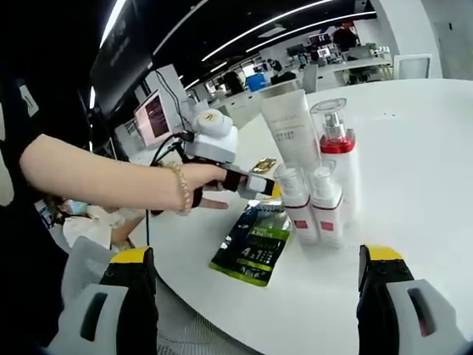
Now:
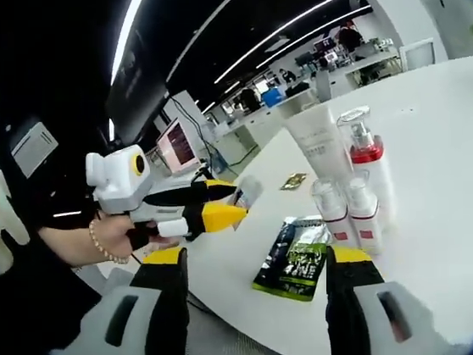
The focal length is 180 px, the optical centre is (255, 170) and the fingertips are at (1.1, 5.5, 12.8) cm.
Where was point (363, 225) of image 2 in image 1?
[324, 216]
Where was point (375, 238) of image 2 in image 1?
[335, 231]
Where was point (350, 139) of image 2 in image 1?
[322, 128]
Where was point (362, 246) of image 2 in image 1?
[322, 238]
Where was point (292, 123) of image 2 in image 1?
[266, 105]
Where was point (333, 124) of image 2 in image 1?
[306, 110]
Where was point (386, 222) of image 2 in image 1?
[350, 216]
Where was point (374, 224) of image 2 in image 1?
[336, 216]
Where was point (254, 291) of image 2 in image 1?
[211, 269]
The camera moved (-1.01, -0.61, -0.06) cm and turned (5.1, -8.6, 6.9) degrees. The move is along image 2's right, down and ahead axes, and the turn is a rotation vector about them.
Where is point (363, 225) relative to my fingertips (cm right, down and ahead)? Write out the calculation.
Match in image 1: (324, 216)
Lens distortion: too large to triangulate
Depth by eye ≈ 15.9 cm
Right of the camera ≈ 11.4 cm
Down from the camera ≈ 5.9 cm
Offset = (right, down, depth) - fingertips = (11.4, 5.9, 15.9) - (1.1, 5.5, 12.8) = (10.3, 0.4, 3.1) cm
Between the fingers? no
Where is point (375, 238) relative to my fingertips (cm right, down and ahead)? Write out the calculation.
Match in image 1: (335, 231)
Lens distortion: too large to triangulate
Depth by eye ≈ 15.8 cm
Right of the camera ≈ 13.4 cm
Down from the camera ≈ 7.7 cm
Offset = (right, down, depth) - fingertips = (13.4, 7.7, 15.8) - (1.1, 5.5, 12.8) = (12.3, 2.2, 3.0) cm
Between the fingers? no
